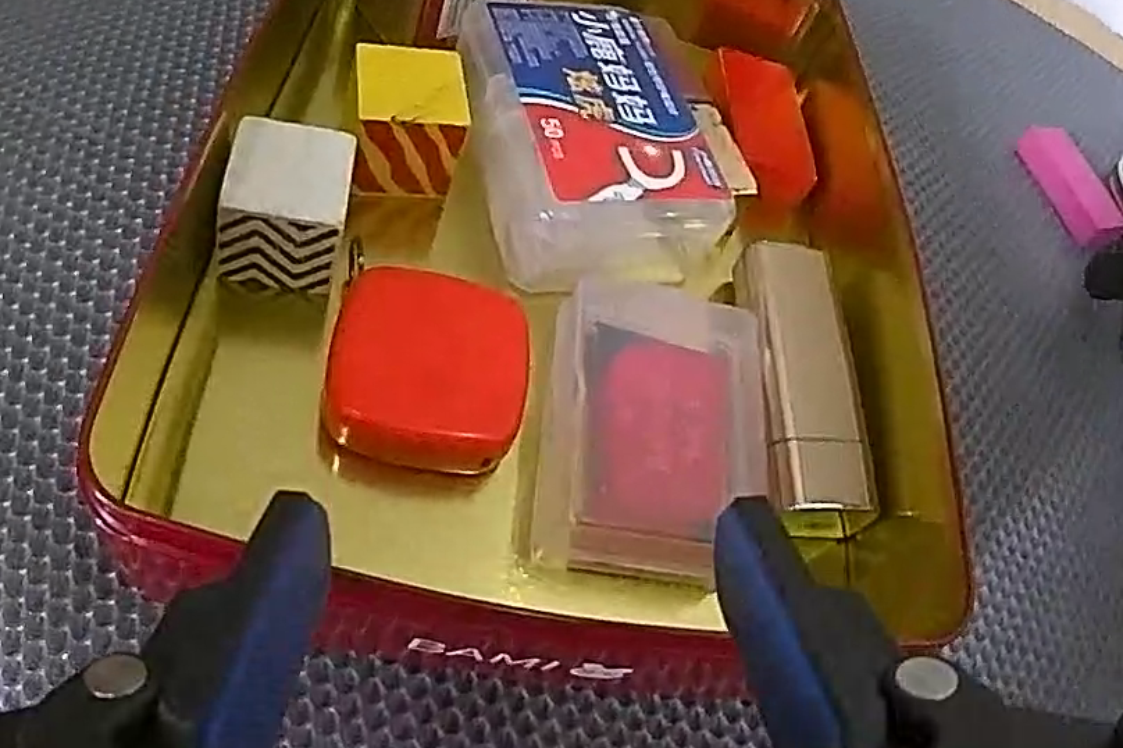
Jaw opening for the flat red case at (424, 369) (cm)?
It measures about 5.0 cm.
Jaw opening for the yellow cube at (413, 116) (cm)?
It measures about 3.1 cm.
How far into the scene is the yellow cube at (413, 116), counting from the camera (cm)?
Approximately 23.2 cm.
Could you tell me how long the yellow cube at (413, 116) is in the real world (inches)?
1.7 in, roughly.
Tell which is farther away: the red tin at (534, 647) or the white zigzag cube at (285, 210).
That's the white zigzag cube.
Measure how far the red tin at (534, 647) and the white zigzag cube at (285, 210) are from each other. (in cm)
11.4 cm
